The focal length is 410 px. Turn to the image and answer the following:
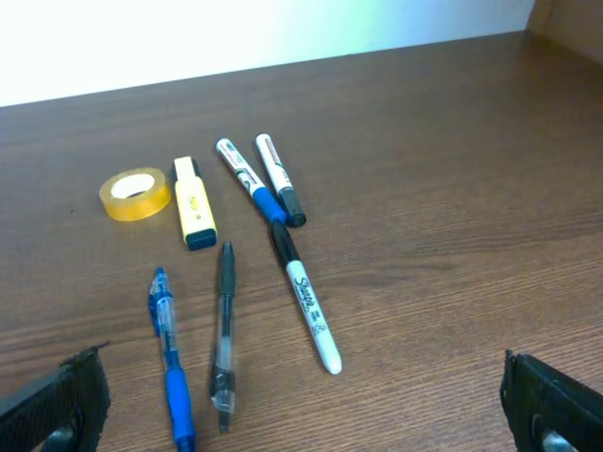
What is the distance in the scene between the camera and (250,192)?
1.176 ft

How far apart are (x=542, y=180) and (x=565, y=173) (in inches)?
1.05

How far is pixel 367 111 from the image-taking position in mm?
478

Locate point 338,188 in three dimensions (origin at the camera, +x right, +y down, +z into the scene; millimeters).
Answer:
(34, -34, 373)

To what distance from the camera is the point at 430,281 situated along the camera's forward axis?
289 mm

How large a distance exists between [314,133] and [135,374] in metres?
0.299

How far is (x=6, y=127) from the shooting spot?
493 millimetres

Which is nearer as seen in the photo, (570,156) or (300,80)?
(570,156)

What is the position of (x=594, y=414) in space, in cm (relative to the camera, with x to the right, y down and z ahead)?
(4.8, 3.1, 6.5)

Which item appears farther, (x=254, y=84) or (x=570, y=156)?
(x=254, y=84)

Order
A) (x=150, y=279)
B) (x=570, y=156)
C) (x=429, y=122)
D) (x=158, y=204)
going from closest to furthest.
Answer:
(x=150, y=279)
(x=158, y=204)
(x=570, y=156)
(x=429, y=122)

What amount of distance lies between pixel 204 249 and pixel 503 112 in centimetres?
37.1

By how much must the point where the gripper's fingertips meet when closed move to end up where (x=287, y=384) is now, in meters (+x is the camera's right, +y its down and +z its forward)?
(-0.010, 0.059, 0.144)

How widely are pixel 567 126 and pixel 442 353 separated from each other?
0.334 m

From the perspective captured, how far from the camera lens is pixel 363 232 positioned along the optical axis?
33.0cm

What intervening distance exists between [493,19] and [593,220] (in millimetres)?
452

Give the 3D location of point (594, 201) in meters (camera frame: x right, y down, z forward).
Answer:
(0.252, -0.021, 0.343)

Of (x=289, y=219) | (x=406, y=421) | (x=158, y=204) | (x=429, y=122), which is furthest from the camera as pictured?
(x=429, y=122)

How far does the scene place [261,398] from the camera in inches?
9.23

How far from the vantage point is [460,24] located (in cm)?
62.7

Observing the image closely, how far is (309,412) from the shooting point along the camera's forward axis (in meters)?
0.227

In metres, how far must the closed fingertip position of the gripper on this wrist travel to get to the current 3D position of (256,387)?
0.158

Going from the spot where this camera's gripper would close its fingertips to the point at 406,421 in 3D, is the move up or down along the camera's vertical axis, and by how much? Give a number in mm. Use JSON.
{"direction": "down", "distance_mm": 72}

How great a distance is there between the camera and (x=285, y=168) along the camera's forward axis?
1.315 ft

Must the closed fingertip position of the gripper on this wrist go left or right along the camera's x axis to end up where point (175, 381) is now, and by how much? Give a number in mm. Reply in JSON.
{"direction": "left", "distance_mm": 74}

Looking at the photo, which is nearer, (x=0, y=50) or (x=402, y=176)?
(x=402, y=176)

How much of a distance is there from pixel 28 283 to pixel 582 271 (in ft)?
1.343
